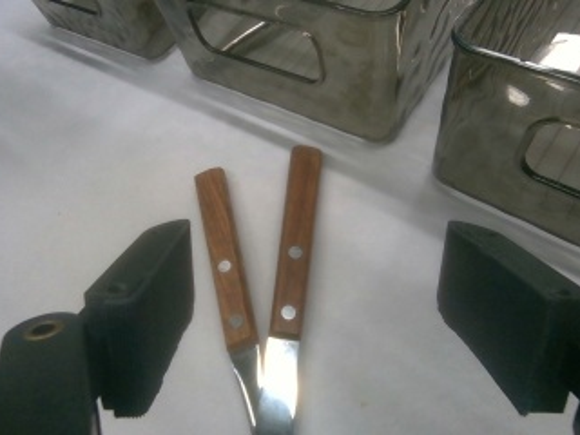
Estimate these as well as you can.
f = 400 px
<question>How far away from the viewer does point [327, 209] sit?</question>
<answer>197 mm</answer>
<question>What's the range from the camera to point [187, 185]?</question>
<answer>222 mm</answer>
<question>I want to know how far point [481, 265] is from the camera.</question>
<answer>85 mm</answer>
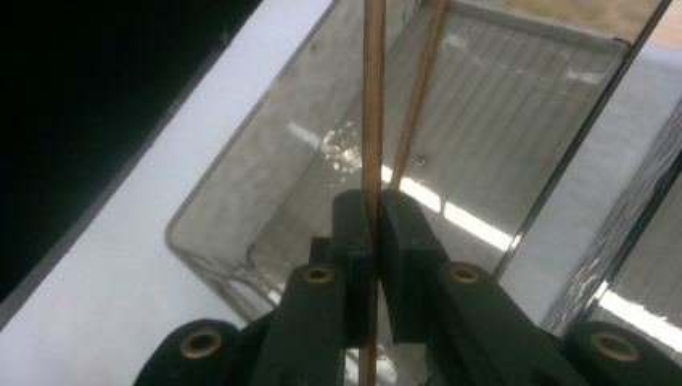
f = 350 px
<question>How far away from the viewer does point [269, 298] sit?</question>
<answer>243 mm</answer>
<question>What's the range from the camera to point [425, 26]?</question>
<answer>269 mm</answer>
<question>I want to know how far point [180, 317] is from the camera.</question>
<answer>262 mm</answer>
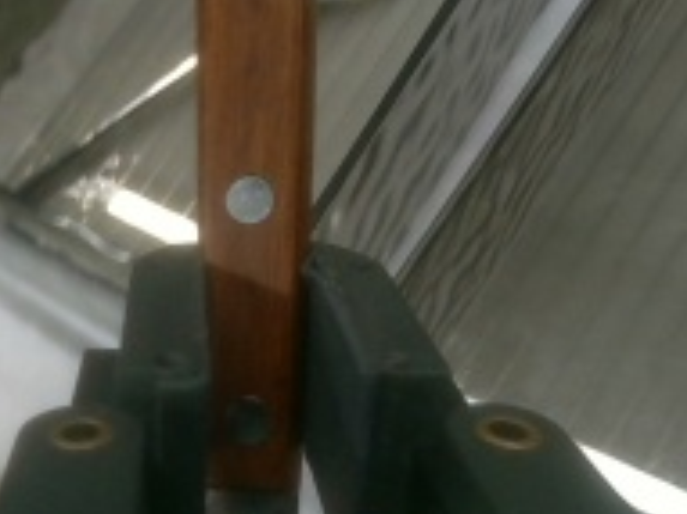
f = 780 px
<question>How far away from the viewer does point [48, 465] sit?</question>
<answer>59 mm</answer>
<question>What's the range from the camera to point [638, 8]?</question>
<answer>239 mm</answer>
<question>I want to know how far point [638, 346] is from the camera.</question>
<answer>235 mm</answer>
